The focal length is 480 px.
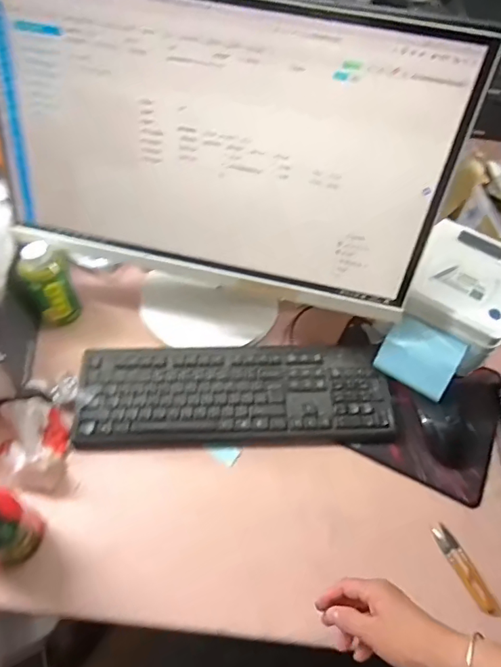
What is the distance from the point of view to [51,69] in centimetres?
55.2

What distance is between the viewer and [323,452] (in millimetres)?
631

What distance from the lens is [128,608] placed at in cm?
56.7

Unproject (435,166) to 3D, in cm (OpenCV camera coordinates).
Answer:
(20.7, -18.7, 53.1)

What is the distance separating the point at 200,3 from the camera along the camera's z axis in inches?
19.25

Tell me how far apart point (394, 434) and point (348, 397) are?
0.080m

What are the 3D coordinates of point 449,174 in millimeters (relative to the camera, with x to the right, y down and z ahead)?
(224, -179, 535)

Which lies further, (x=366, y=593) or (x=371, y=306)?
(x=371, y=306)

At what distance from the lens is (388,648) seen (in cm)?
43.7

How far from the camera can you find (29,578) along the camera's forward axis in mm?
558

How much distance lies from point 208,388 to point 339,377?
191 mm

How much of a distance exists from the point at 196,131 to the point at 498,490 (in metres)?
0.604

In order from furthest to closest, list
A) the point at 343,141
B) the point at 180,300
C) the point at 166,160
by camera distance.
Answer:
the point at 180,300, the point at 166,160, the point at 343,141

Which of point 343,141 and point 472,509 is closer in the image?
point 343,141

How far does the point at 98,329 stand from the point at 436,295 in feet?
1.671

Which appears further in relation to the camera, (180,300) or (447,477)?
(180,300)

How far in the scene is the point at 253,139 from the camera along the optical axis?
560 millimetres

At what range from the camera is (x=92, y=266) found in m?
0.785

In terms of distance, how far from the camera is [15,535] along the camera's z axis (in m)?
0.516

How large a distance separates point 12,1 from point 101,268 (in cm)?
37.3

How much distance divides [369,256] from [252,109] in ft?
0.751

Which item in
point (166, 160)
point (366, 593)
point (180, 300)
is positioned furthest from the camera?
point (180, 300)

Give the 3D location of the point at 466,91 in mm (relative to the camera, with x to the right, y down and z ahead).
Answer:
(221, -248, 487)
